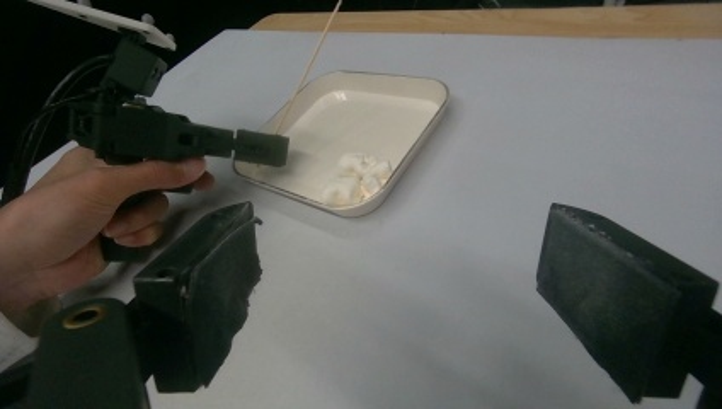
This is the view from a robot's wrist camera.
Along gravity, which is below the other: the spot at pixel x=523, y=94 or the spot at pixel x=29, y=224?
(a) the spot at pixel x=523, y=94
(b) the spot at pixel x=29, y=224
a
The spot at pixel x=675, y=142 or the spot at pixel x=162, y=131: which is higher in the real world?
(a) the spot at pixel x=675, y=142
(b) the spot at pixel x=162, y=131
b
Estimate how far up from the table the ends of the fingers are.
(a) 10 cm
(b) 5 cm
a
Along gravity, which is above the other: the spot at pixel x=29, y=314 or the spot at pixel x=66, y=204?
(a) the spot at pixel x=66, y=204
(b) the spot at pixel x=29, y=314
a
